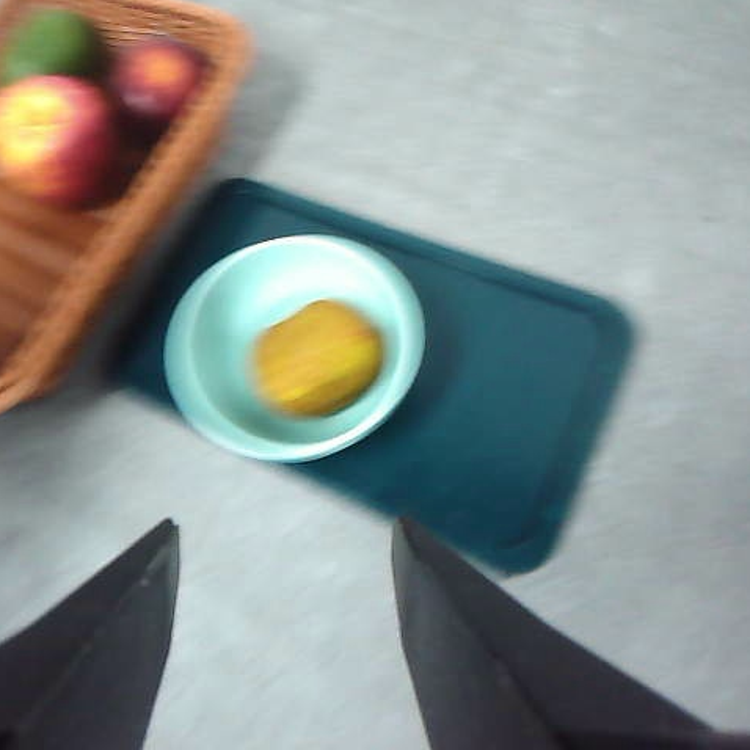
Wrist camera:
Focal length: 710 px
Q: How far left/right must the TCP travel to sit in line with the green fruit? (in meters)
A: left 0.143 metres
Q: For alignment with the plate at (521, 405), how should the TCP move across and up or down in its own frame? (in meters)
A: right 0.125 metres, down 0.080 metres
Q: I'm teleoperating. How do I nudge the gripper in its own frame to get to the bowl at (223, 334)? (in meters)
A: left 0.032 metres, down 0.048 metres, forward 0.261 metres
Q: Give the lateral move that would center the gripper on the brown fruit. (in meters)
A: right 0.017 metres
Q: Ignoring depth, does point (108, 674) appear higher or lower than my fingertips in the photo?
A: lower
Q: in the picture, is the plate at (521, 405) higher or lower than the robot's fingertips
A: higher
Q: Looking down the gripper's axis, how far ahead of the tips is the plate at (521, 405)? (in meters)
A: 0.236 metres
